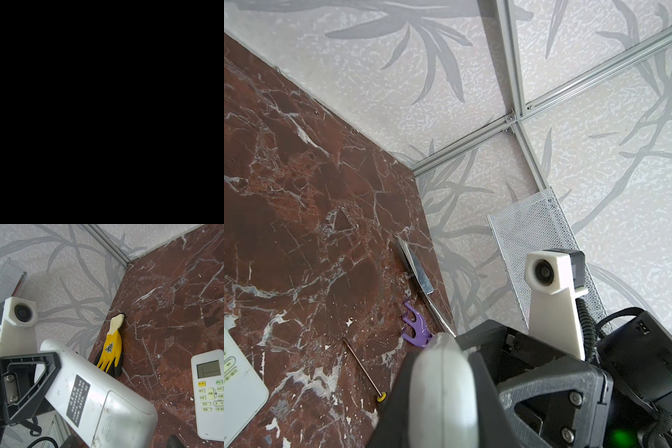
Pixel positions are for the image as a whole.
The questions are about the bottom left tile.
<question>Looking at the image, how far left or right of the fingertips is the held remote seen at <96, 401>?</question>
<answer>Left by 1.6 cm.</answer>
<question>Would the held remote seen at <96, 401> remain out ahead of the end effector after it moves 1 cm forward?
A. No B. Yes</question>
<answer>B</answer>
